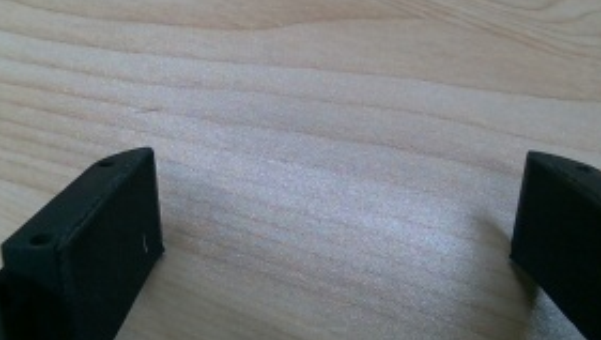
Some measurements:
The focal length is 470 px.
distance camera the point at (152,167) Roughly 8.5 centimeters.
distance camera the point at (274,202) Roughly 10.7 centimeters.
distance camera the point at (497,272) Roughly 10.1 centimeters.
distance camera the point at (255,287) Roughly 9.9 centimeters.
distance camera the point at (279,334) Roughly 9.5 centimeters.
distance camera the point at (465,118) Roughly 11.7 centimeters.
